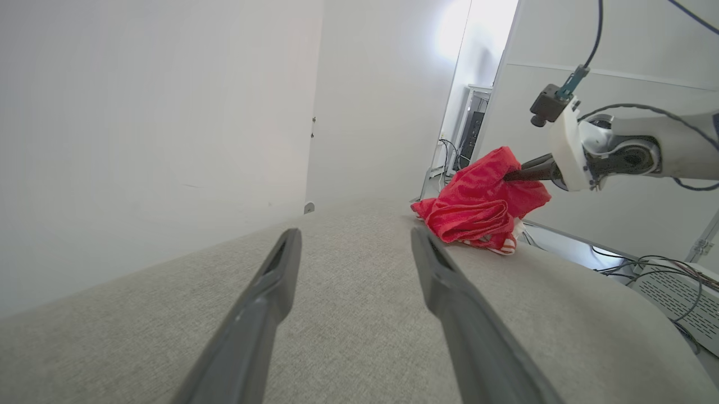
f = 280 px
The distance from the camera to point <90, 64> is 274 millimetres.
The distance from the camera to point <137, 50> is 305 millimetres.
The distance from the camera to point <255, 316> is 66 millimetres.
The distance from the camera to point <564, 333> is 227 millimetres.
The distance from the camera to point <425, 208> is 419 millimetres.
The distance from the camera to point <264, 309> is 69 millimetres.
